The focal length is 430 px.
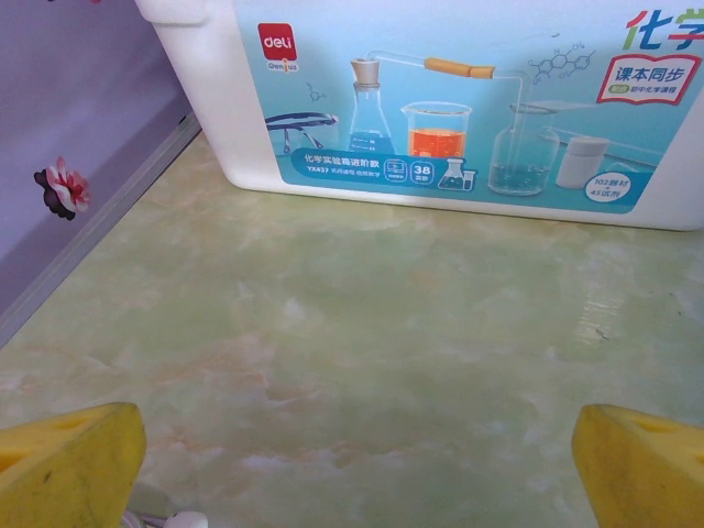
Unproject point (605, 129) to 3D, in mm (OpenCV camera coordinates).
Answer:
(107, -57, 180)

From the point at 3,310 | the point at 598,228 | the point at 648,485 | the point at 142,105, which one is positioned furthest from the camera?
the point at 142,105

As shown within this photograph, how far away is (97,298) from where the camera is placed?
22.3cm

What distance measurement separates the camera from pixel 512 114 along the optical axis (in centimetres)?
18.5

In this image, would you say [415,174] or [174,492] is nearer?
[174,492]

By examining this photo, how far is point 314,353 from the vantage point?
0.190m

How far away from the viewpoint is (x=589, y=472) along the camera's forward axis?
0.088 meters

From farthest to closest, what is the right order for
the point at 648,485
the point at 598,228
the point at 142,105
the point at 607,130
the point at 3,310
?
the point at 142,105
the point at 3,310
the point at 598,228
the point at 607,130
the point at 648,485

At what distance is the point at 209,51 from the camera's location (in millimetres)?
195

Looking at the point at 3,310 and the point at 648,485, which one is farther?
the point at 3,310

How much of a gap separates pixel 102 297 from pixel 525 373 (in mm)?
208

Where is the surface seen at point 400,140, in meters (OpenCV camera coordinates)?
(0.024, -0.059, 0.208)

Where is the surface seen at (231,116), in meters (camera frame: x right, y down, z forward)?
(-0.062, -0.076, 0.223)

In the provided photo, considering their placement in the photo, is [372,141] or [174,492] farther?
[372,141]

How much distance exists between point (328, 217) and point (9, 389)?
0.172 metres

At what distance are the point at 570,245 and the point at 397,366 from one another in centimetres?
11.2

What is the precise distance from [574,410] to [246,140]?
0.200 metres

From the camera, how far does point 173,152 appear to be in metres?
0.333

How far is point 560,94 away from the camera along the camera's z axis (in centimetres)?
17.3

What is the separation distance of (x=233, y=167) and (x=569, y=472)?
0.725 ft

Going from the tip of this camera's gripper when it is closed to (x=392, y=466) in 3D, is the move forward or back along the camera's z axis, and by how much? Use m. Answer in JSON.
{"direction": "forward", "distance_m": 0.060}

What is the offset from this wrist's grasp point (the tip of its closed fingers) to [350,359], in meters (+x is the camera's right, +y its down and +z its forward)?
(-0.002, 0.011, 0.091)

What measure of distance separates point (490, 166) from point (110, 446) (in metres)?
0.188

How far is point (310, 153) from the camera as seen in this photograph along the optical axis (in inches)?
8.99

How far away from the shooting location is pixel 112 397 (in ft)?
0.602

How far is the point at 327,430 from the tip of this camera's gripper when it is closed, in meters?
0.080

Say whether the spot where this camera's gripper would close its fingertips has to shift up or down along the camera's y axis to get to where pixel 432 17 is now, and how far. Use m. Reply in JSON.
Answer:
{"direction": "up", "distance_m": 0.122}
